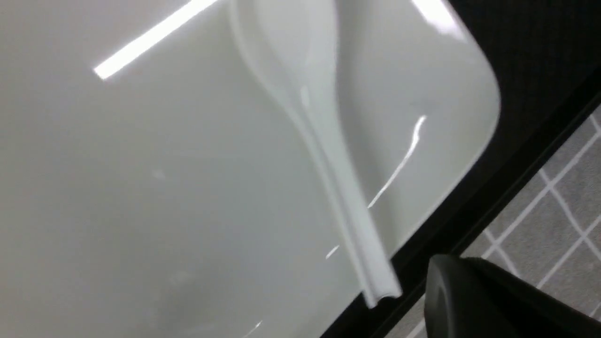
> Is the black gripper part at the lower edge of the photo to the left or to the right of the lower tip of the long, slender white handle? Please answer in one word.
Right
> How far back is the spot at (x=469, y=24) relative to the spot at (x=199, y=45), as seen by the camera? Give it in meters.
0.042 metres
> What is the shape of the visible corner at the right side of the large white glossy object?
The corner is smoothly rounded.
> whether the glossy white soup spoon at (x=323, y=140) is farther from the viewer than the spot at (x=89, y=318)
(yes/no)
yes
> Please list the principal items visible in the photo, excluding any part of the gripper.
White spoon, white dish, black surface, grey tiled surface
